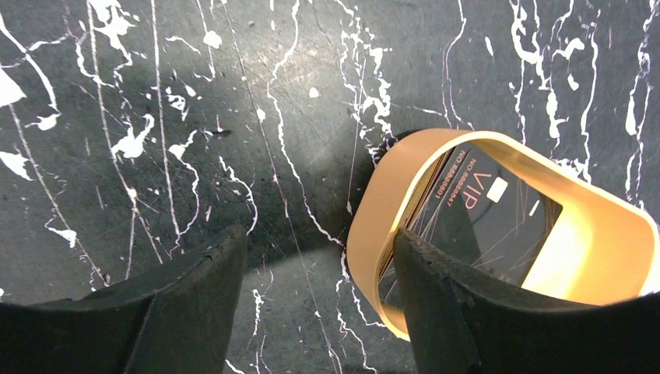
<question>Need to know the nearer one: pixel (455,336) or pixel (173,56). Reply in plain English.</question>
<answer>Looks like pixel (455,336).</answer>
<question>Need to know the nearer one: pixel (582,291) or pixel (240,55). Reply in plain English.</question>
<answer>Looks like pixel (240,55).</answer>
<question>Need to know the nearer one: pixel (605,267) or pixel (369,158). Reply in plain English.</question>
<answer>Looks like pixel (369,158).</answer>
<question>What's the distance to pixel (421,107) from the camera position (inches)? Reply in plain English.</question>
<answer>7.0 inches or so.</answer>
